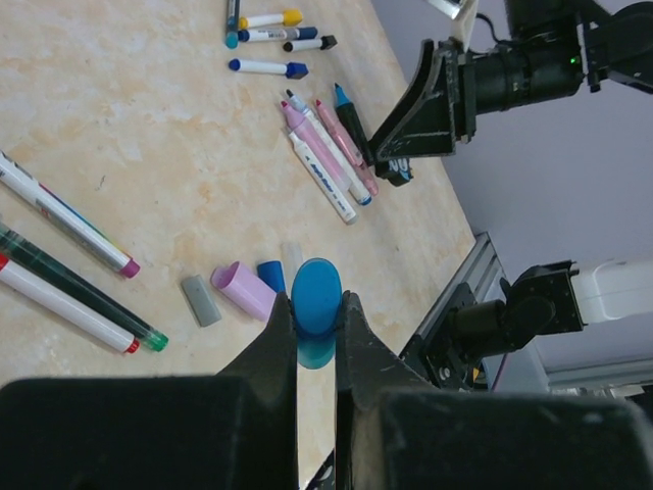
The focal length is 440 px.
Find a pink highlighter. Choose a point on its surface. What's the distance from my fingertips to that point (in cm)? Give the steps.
Where the fingertips would meet: at (321, 302), depth ≈ 14.9 cm
Pink highlighter: at (334, 127), depth ≈ 45.6 cm
Forward = object depth - fingertip depth = 45.6 - 14.9 = 30.7 cm
Right of the fingertips ≈ 1.3 cm
Down from the fingertips ≈ -14.1 cm
Total distance = sqrt(forward^2 + right^2 + down^2) = sqrt(30.7^2 + 1.3^2 + (-14.1)^2) = 33.8 cm
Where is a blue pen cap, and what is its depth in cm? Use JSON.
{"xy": [306, 31], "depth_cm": 47.4}
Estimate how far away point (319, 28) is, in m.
0.526
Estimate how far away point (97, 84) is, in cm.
26.3
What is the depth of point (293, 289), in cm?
13.5
